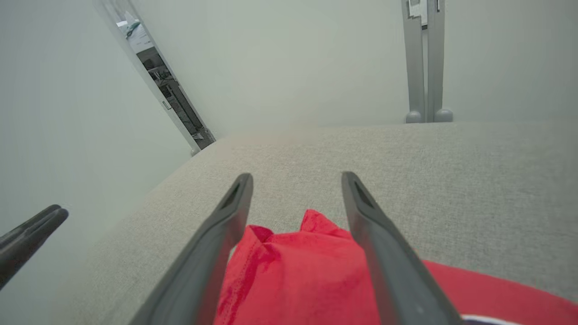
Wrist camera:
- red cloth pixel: (297, 276)
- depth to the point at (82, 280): 33 centimeters
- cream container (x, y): cream container not visible
